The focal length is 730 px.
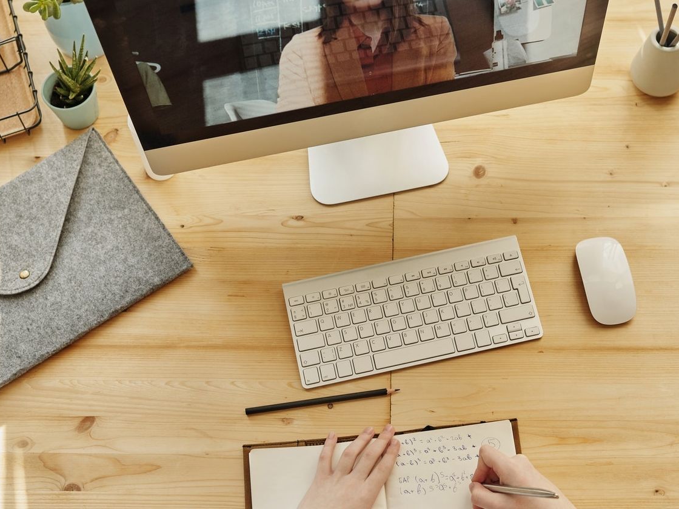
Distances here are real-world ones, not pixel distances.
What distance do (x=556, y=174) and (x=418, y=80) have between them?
10.1 inches

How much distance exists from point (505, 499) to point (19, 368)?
542 mm

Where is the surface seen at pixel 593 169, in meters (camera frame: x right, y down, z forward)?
(0.33, -0.11, 0.92)

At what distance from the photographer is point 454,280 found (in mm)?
840

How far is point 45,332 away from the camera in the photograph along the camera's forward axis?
85cm

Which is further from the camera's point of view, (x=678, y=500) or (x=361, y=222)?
(x=361, y=222)

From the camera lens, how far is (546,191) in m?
0.91

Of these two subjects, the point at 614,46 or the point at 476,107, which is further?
the point at 614,46

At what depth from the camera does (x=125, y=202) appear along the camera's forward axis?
2.99ft

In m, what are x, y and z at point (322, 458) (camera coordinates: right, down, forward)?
(-0.02, 0.21, 0.76)

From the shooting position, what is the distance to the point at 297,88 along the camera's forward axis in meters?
0.75

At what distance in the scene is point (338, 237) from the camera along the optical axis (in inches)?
35.3

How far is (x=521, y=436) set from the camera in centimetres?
77

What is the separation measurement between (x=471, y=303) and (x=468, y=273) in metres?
0.04

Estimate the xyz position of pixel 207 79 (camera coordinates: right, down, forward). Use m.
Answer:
(-0.13, -0.17, 0.73)

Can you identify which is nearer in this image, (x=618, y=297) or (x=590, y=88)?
(x=618, y=297)

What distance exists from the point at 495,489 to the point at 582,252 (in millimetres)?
296

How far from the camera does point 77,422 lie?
82 cm

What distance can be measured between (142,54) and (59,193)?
285mm

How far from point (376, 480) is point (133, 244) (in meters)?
0.40

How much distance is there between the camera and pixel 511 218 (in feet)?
2.93
